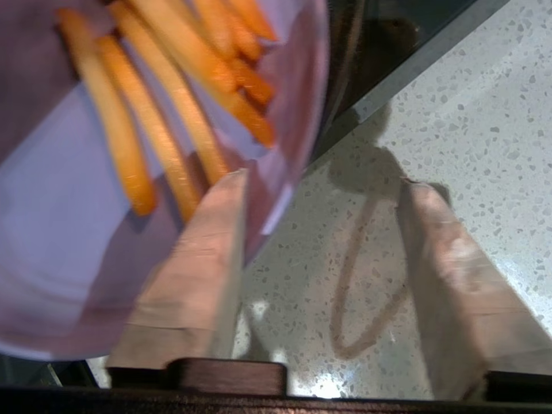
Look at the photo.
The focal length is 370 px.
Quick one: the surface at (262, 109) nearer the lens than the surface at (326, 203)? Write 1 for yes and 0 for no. 1
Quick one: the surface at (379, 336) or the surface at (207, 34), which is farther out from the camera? surface at (379, 336)
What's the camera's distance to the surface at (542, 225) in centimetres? 16.3
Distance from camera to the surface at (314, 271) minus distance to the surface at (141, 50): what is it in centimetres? 3.5
